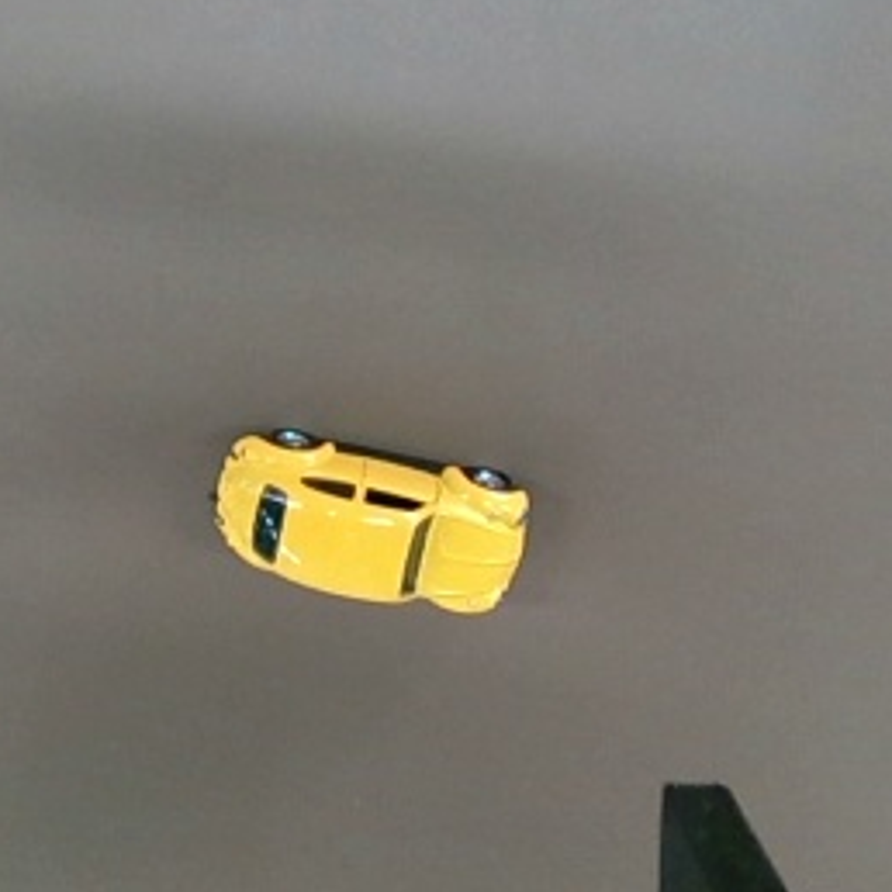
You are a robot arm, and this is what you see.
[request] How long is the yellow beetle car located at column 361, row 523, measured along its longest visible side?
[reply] I'd say 10.4 centimetres.
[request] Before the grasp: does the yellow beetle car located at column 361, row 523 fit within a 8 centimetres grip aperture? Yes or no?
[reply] yes
